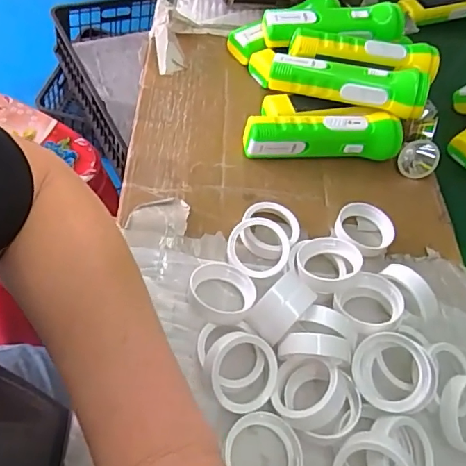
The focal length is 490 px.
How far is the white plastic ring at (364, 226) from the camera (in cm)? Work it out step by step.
Opposite edges: (339, 211), (390, 245)
Actual span ≈ 5.9 cm
Apparent span = √((390 − 339)² + (245 − 211)²) = 61 px
Distance from the camera = focal length × actual span / apparent span = 490 × 5.9 / 61 = 47.4 cm
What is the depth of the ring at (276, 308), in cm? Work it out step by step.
Opposite edges: (304, 281), (257, 334)
Actual span ≈ 5.4 cm
Apparent span = √((304 − 257)² + (334 − 281)²) = 71 px
Distance from the camera = focal length × actual span / apparent span = 490 × 5.4 / 71 = 37.3 cm
